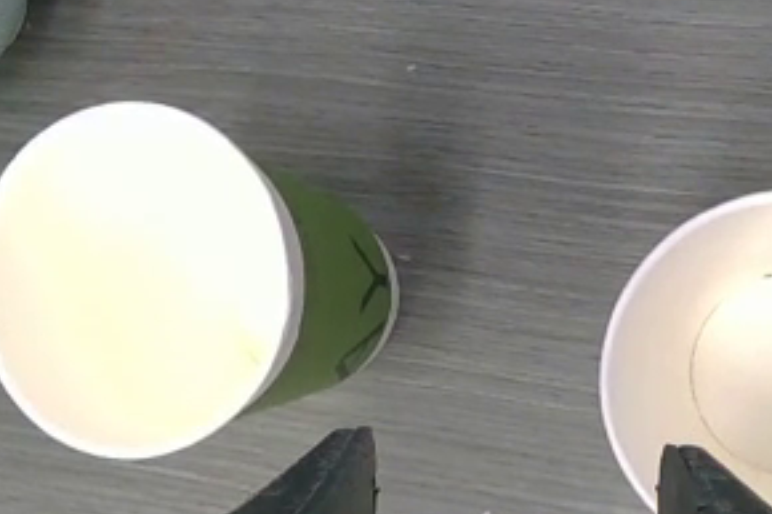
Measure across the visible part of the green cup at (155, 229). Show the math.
Real span: about 8.3 cm
Endpoints: (104, 107), (233, 414)
Span in pixels = sqrt((233 - 104)^2 + (414 - 107)^2) = 333 px
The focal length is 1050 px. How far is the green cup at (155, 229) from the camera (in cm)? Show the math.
Depth = focal length * real span / span in pixels = 1050 * 8.3 / 333 = 26.2 cm
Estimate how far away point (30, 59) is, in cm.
38.9
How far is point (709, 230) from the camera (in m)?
0.24
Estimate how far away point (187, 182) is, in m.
0.26
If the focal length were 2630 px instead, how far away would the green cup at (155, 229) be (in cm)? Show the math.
Depth = focal length * real span / span in pixels = 2630 * 8.3 / 333 = 65.6 cm
